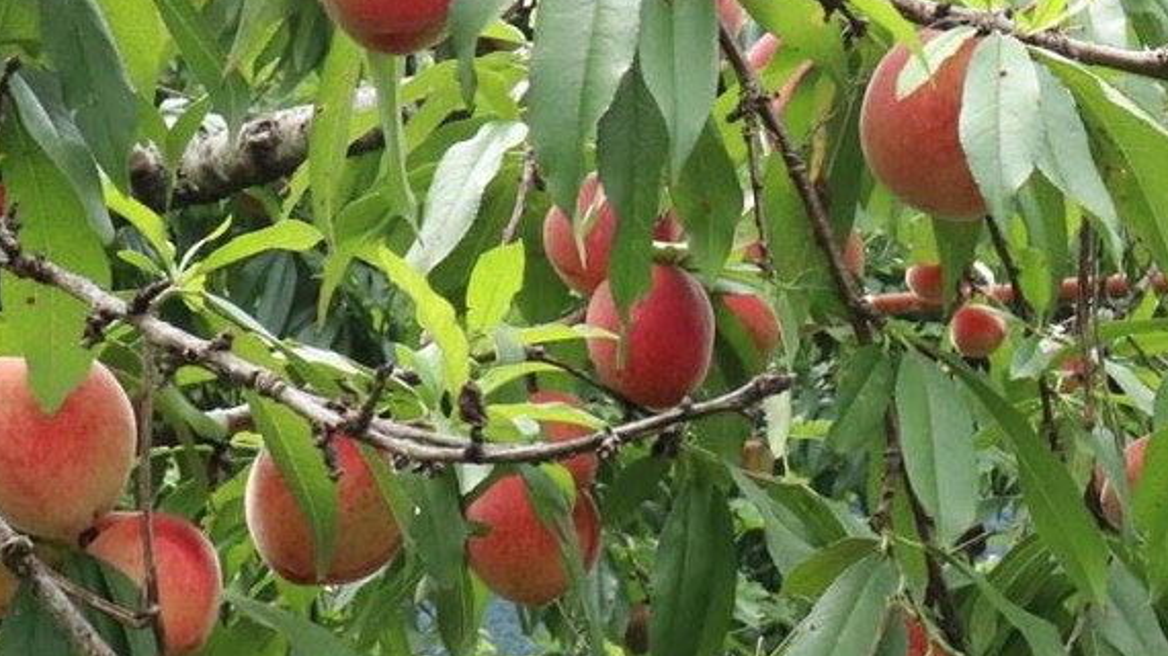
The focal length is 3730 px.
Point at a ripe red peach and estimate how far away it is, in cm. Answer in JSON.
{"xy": [921, 136], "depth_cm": 150.0}
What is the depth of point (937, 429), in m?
1.515
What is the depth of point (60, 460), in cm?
160.3
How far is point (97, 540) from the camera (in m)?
1.644
